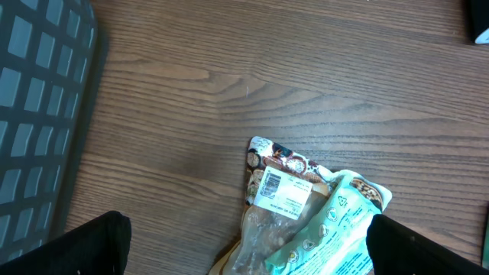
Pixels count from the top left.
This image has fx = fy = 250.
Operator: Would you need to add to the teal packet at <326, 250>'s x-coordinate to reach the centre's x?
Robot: no
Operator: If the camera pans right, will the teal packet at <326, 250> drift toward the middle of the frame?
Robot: yes
